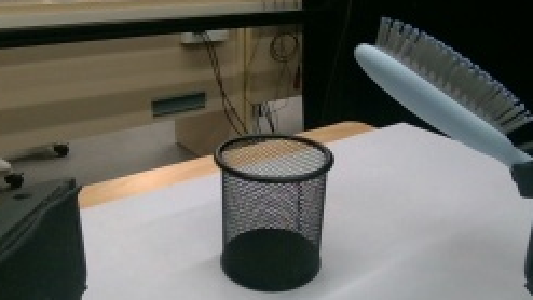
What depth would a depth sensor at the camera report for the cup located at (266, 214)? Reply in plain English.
13.0 in, roughly.

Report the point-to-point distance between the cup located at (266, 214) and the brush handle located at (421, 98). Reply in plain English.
Somewhere around 5.1 in.

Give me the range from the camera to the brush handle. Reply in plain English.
11.1 in, roughly.

